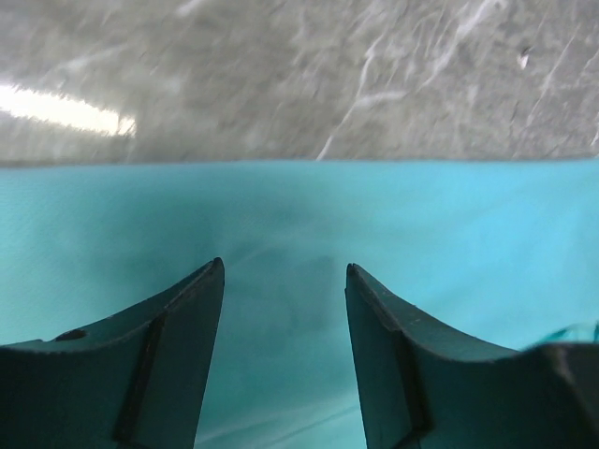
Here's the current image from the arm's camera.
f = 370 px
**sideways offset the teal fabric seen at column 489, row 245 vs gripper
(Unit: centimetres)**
Right 12.4 cm

